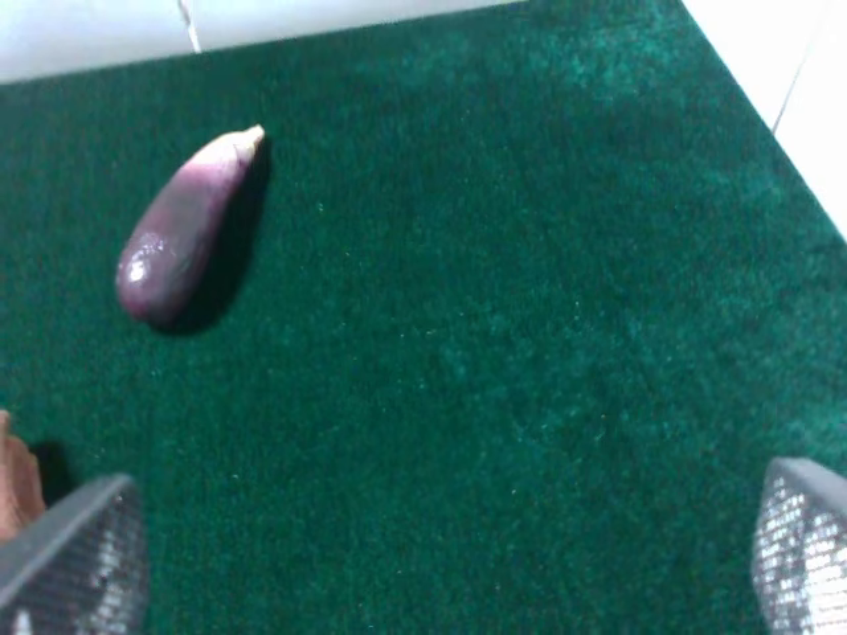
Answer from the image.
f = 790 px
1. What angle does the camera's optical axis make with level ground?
Approximately 54°
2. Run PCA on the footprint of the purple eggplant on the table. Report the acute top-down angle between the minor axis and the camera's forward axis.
Approximately 77°
